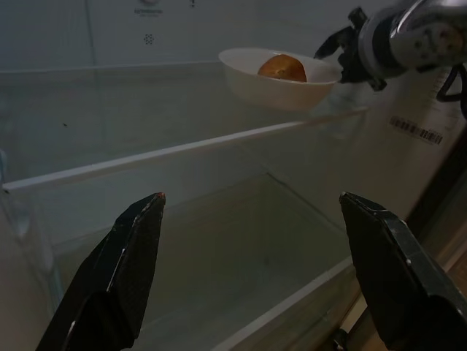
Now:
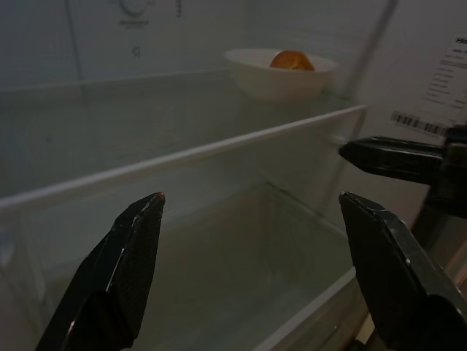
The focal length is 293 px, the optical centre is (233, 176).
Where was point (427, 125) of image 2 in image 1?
[423, 131]
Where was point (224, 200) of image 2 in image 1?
[224, 188]
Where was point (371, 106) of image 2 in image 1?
[372, 108]
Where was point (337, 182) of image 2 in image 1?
[334, 179]
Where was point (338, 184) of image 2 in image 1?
[334, 181]
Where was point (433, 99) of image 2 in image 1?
[431, 107]
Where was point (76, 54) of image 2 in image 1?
[92, 40]
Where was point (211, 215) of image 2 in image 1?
[211, 201]
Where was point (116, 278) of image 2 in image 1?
on the gripper
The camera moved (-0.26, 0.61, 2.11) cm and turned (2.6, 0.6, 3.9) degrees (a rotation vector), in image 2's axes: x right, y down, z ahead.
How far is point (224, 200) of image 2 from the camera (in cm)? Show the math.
Same point in image 1: (224, 188)
Lens distortion: small
Without the rotation = (224, 188) rotated by (-2.6, -0.6, -3.9) degrees = (222, 202)
Shift in x = 222 - 224 = -2 px, too small to triangulate
Depth ≈ 57.2 cm
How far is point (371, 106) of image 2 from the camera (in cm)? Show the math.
Same point in image 1: (372, 108)
Lens distortion: small
Without the rotation = (372, 108) rotated by (-2.6, -0.6, -3.9) degrees = (362, 113)
Shift in x = 362 - 371 = -9 px, too small to triangulate
Depth ≈ 41.4 cm
